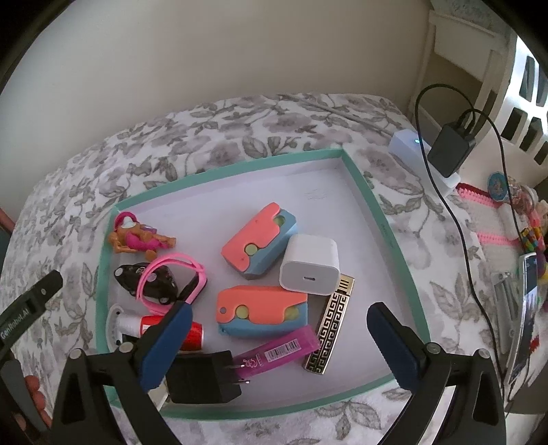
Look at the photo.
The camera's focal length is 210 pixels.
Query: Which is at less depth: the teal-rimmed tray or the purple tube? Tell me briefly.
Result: Going with the purple tube.
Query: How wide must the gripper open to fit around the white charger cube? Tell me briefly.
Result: Something like 39 millimetres.
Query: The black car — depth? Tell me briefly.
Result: Close to 149 millimetres.
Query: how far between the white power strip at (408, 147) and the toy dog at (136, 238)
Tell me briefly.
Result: My estimate is 343 millimetres.
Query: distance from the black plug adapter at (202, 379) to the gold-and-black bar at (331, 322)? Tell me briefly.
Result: Just about 100 millimetres.
